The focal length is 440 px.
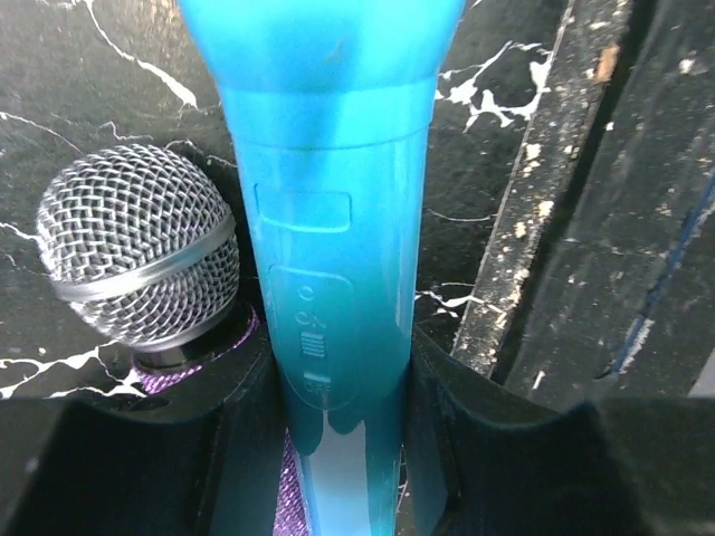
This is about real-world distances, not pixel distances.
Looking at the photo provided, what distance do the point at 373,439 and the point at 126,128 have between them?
119 mm

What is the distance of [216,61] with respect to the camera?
68 millimetres

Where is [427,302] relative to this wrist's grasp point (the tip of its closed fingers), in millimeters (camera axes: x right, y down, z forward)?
(35, -5, 35)

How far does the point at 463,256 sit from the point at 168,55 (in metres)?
0.127

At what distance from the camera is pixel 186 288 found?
0.366 ft

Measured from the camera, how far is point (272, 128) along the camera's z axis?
70 mm

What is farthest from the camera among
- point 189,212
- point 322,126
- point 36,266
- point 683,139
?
point 683,139

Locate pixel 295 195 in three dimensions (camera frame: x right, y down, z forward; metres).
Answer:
(-0.009, -0.013, 0.076)

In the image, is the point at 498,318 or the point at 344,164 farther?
the point at 498,318

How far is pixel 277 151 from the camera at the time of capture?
0.235 feet

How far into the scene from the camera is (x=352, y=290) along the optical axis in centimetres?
8.8

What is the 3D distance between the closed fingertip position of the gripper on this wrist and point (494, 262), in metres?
0.090

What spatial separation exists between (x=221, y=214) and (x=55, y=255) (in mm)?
42

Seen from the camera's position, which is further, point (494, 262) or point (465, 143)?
point (494, 262)

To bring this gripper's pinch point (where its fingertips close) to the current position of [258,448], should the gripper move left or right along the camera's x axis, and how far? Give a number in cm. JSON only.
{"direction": "left", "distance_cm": 1.7}

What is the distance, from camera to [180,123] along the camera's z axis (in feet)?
0.452

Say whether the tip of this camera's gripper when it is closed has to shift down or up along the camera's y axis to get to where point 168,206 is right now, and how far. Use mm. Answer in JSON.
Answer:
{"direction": "up", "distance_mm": 35}

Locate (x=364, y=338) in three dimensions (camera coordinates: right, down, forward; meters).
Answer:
(0.003, 0.015, 0.095)

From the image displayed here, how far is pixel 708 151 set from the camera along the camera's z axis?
18.5 centimetres

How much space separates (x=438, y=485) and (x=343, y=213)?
51 mm

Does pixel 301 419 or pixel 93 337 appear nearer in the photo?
pixel 301 419

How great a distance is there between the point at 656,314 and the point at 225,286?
0.211m

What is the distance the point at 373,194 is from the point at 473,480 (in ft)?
0.156

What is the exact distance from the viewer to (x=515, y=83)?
15.5 cm

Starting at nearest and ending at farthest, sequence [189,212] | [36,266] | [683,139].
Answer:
1. [189,212]
2. [36,266]
3. [683,139]

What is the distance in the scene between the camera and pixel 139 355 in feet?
0.418

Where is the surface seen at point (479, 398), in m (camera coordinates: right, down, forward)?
(0.023, 0.023, 0.078)
